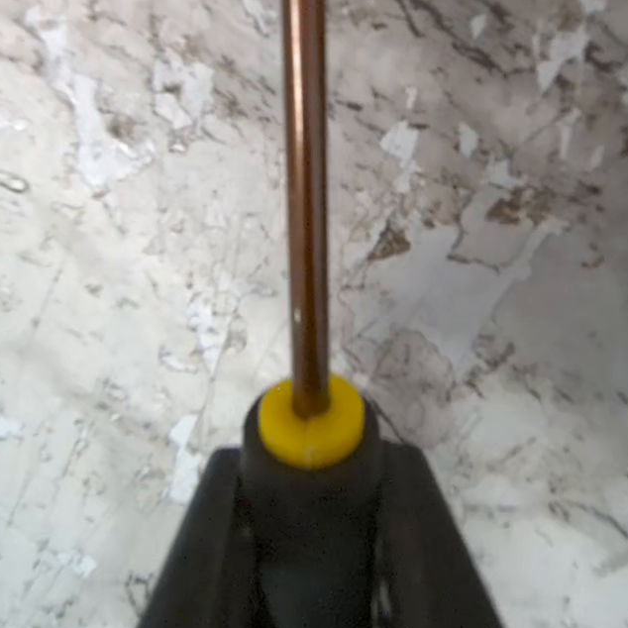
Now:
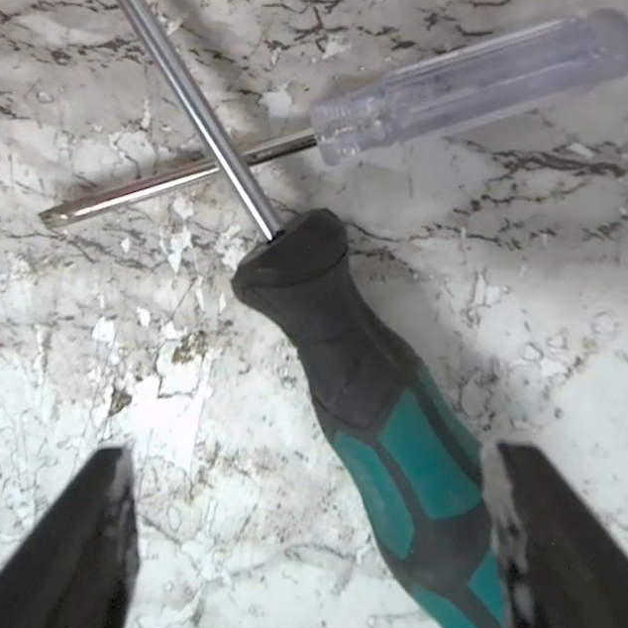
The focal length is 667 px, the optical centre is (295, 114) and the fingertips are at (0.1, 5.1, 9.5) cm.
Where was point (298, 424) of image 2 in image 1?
out of view
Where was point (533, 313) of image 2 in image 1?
out of view
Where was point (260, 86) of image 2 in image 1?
out of view
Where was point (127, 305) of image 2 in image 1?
[447, 115]
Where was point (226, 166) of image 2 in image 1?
out of view
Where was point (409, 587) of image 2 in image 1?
out of view
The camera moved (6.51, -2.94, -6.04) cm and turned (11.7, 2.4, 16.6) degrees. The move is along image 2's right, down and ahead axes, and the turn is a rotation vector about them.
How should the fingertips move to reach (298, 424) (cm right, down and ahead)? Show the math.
In image 1: out of view, so can't triangulate
Depth ≈ 16.7 cm
Right of the camera ≈ 0.1 cm
Down from the camera ≈ 7.2 cm
Offset = (right, down, depth) - fingertips = (0.1, 7.2, 16.7) - (0.1, 5.1, 9.5) = (0.0, 2.1, 7.2) cm
Is that point where the fingertips would close? no
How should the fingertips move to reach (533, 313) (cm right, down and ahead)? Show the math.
In image 1: out of view, so can't triangulate
Depth ≈ 16.3 cm
Right of the camera ≈ 5.8 cm
Down from the camera ≈ 4.5 cm
Offset = (right, down, depth) - fingertips = (5.8, 4.5, 16.3) - (0.1, 5.1, 9.5) = (5.7, -0.6, 6.8) cm
Is that point where the fingertips would close? no
